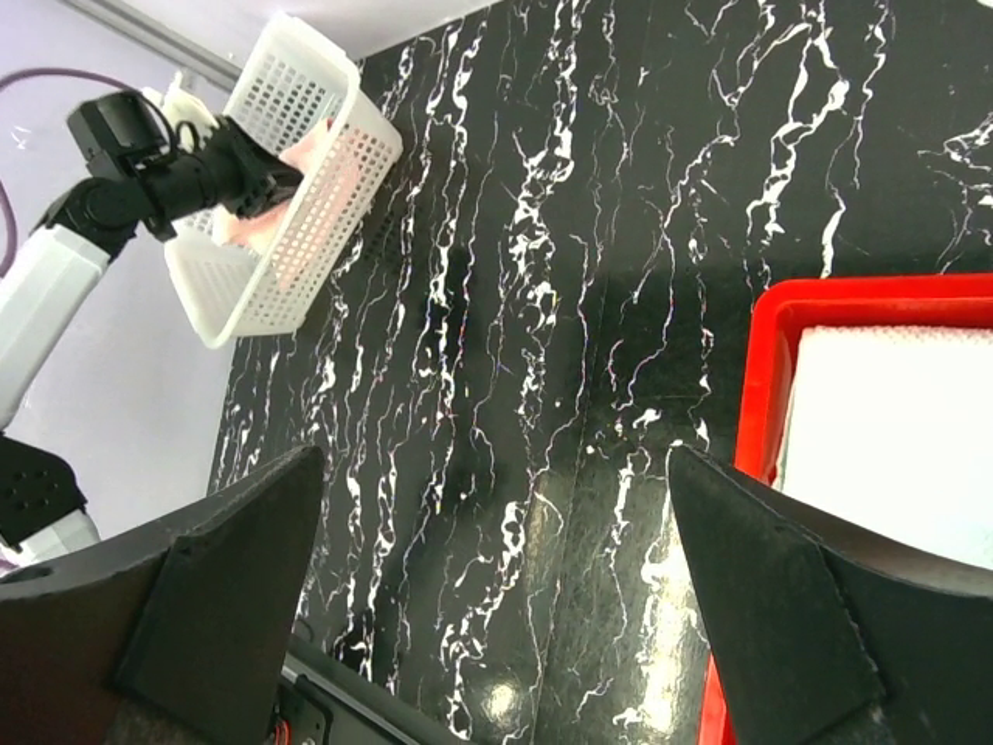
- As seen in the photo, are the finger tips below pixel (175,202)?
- Yes.
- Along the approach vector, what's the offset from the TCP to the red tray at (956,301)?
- It's 12.5 centimeters.
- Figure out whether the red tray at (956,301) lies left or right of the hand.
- I'd say right.
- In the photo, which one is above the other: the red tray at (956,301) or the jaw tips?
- In the photo, the red tray at (956,301) is above the jaw tips.
